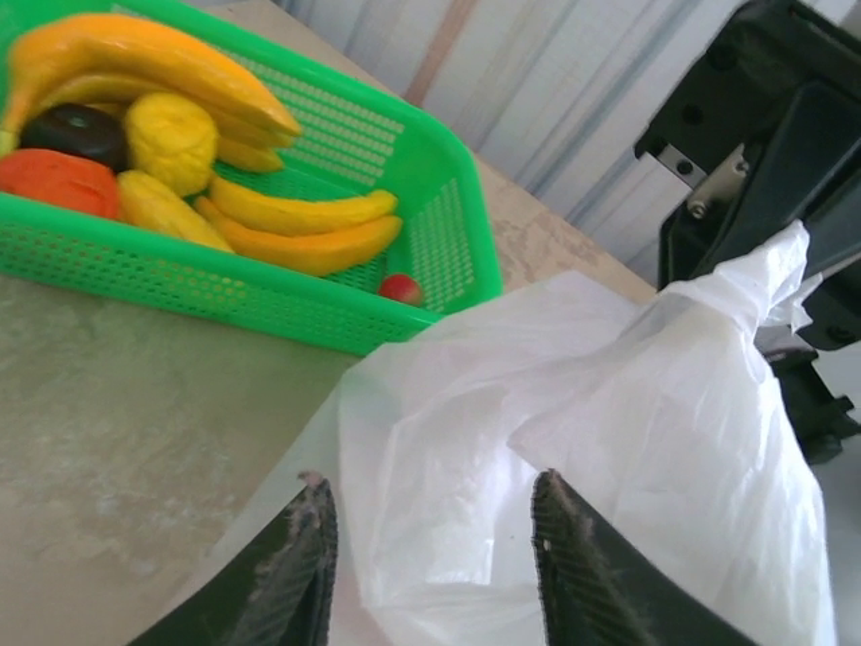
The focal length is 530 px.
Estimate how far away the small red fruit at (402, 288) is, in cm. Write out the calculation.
True span ~ 3.3 cm
Endpoints: (384, 282), (422, 295)
Span in the image = sqrt((422 - 384)**2 + (295 - 282)**2) = 40 px
Distance from the camera = focal length * true span / span in the image = 530 * 3.3 / 40 = 43.7 cm
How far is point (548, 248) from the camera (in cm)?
66.0
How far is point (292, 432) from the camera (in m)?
0.350
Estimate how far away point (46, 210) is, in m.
0.251
